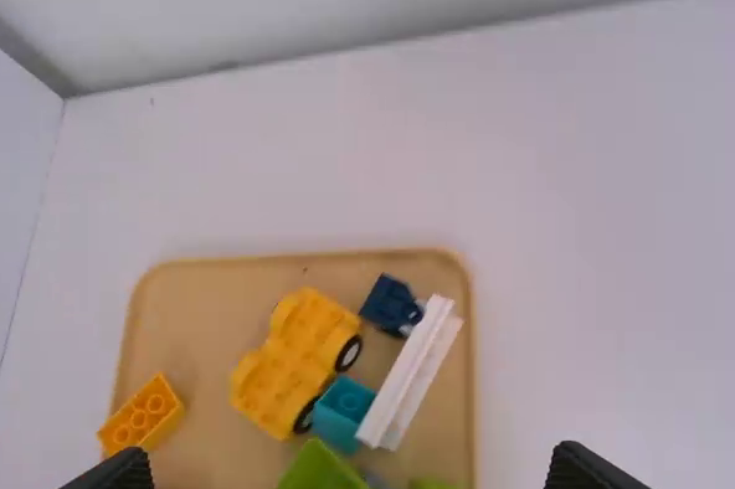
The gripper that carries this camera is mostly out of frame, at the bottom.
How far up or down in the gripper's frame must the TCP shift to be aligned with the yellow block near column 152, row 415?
down by 0.160m

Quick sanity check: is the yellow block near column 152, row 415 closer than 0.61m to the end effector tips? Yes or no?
yes

